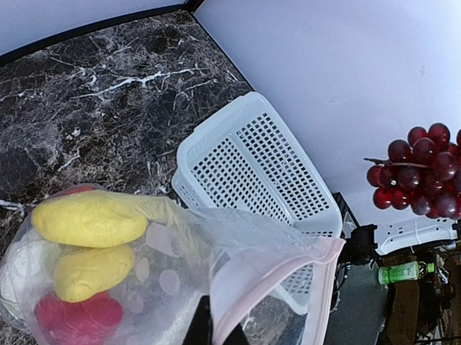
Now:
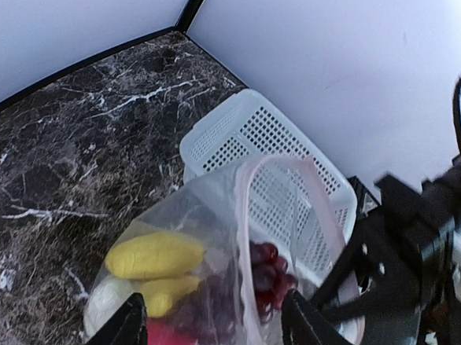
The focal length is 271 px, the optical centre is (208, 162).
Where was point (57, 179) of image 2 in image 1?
[34, 167]
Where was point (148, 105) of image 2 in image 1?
[143, 91]
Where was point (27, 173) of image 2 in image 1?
[1, 156]
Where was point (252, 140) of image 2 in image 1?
[248, 145]
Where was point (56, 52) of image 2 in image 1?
[50, 15]
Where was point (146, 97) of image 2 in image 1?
[143, 81]
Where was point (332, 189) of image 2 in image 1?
[320, 208]
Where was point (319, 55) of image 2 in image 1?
[330, 67]
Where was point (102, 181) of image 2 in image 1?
[84, 174]
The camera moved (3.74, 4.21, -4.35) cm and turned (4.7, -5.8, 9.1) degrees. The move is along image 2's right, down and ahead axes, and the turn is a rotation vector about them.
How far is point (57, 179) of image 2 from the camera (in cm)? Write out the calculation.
Same point in image 1: (34, 167)
Lens distortion: too large to triangulate
Depth ≈ 38.2 cm
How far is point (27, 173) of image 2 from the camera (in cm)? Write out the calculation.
Same point in image 1: (1, 156)
Lens distortion: too large to triangulate
Depth ≈ 36.1 cm
